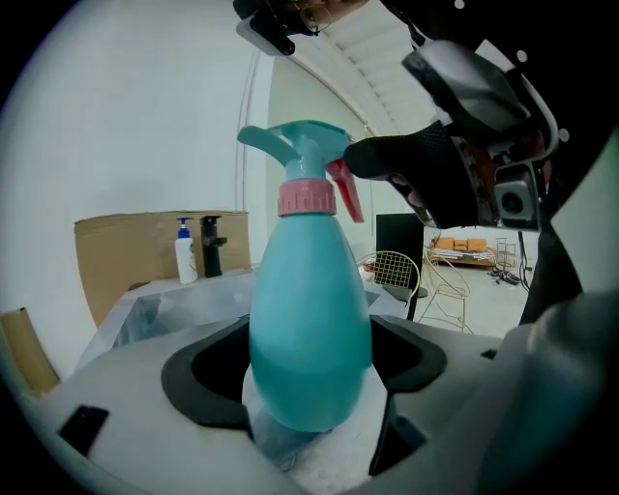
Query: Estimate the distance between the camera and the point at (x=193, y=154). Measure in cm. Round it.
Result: approximately 41 centimetres
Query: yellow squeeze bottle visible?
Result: no
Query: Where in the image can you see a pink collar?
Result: (x=306, y=198)
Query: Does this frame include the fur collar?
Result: no
